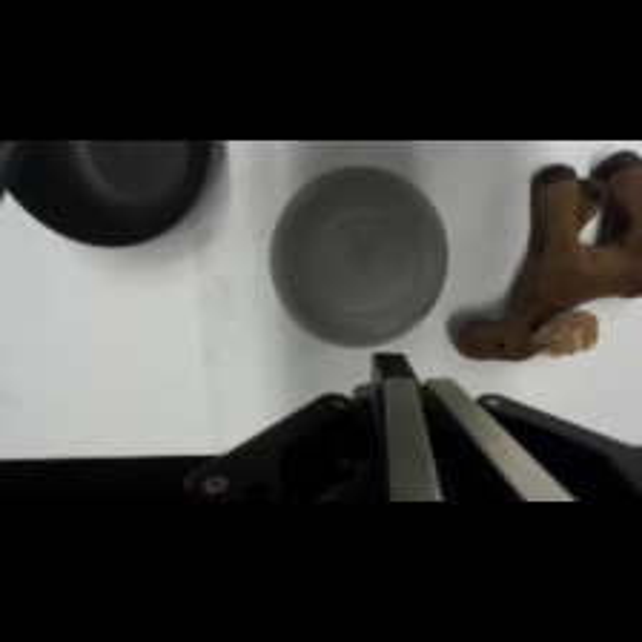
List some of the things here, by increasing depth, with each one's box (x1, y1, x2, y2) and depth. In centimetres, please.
gray bowl: [269, 166, 450, 347]; 28.9 cm
brown plush horse: [456, 152, 642, 361]; 31.8 cm
black frying pan: [0, 140, 212, 246]; 32.6 cm

